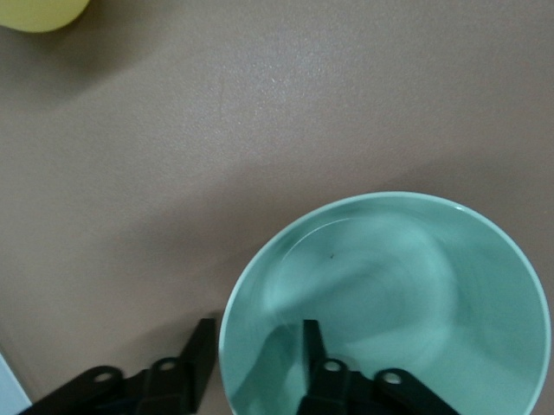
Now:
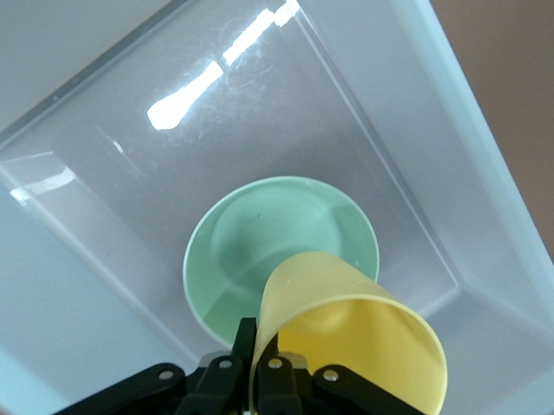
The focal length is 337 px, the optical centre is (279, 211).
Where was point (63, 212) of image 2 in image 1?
out of view
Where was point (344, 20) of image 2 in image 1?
out of view
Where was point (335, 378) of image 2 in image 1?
on the gripper
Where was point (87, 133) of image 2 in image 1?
out of view
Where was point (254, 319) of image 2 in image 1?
on the gripper
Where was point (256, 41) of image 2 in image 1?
out of view
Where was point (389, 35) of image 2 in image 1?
out of view
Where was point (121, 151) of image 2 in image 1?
out of view
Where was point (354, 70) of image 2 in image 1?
out of view
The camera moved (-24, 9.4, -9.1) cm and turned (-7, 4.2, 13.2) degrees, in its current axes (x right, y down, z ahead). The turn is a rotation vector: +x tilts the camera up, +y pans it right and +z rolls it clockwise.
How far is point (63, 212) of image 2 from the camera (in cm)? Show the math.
Same point in image 1: out of view, so can't triangulate
Depth ≈ 22.7 cm
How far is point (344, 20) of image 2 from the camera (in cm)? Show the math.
Same point in image 1: out of view, so can't triangulate
Depth ≈ 21.6 cm
